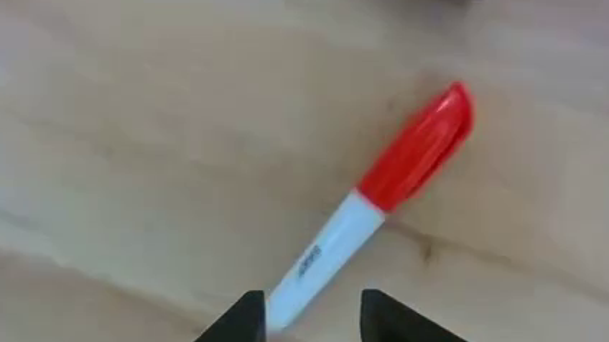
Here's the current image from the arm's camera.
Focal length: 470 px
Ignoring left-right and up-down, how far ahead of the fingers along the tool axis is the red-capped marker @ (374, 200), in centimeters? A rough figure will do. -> 3 cm
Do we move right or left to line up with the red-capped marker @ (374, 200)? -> right
